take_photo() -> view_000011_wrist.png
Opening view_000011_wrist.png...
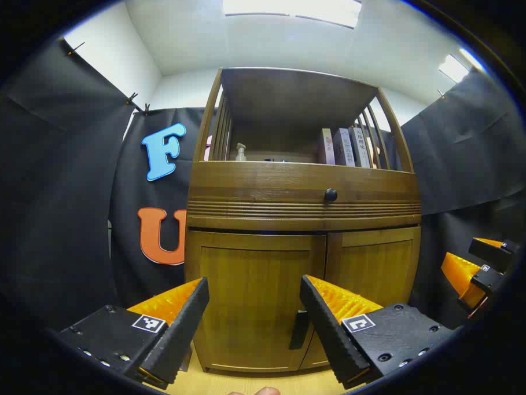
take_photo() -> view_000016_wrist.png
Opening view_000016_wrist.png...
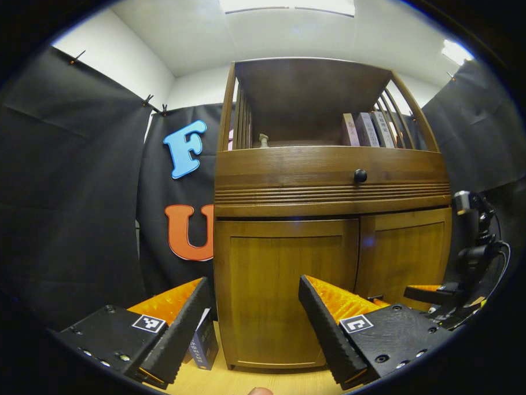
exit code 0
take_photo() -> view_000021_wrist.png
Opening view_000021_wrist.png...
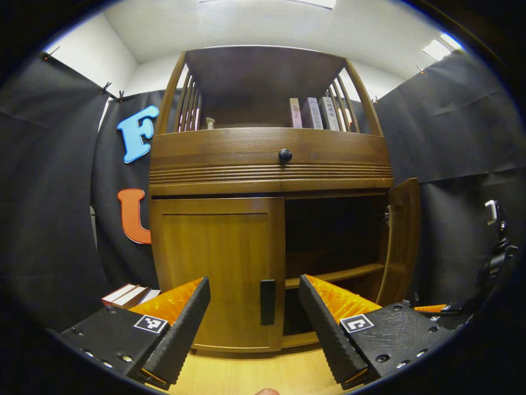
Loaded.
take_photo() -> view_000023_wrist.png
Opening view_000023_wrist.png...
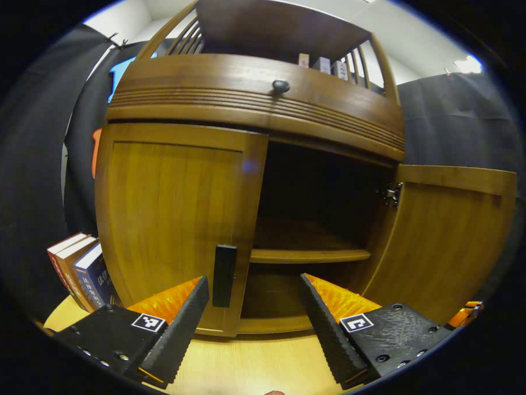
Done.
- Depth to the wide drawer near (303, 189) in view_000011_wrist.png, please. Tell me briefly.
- Estimated at 350 mm.
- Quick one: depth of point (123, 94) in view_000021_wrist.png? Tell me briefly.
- About 793 mm.
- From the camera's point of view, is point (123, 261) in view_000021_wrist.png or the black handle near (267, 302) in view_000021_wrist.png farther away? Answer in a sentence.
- The more distant is point (123, 261) in view_000021_wrist.png.
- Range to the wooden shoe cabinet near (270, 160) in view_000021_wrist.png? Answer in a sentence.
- It's about 351 mm away.
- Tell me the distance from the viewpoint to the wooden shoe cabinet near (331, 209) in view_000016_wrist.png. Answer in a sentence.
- The wooden shoe cabinet near (331, 209) in view_000016_wrist.png sits about 311 mm away.
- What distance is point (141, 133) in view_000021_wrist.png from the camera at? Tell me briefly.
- Approximately 768 mm.
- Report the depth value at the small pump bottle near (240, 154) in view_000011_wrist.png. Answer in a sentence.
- The depth is 745 mm.
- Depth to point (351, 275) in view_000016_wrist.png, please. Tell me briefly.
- Depth: 292 mm.
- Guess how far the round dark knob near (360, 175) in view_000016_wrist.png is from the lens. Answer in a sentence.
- That's 307 mm.
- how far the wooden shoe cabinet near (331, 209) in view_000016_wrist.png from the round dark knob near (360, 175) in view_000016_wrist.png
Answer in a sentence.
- It comes to 92 mm.
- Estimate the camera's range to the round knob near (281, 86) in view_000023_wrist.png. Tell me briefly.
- Estimated at 225 mm.
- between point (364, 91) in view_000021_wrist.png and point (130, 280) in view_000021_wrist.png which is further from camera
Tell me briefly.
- Point (130, 280) in view_000021_wrist.png.
